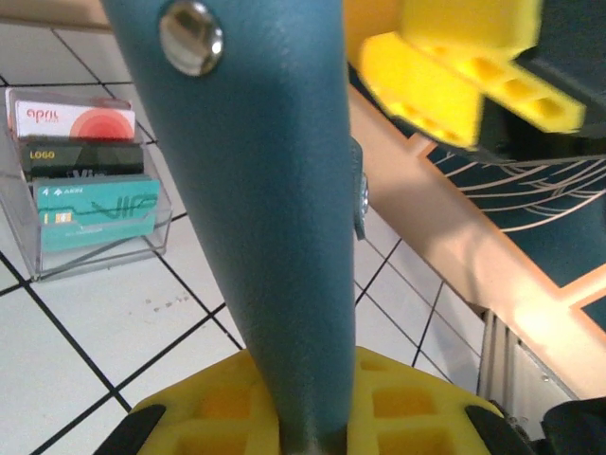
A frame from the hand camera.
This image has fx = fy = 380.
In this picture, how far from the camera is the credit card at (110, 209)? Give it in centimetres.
29.9
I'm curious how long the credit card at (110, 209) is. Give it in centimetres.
8.9
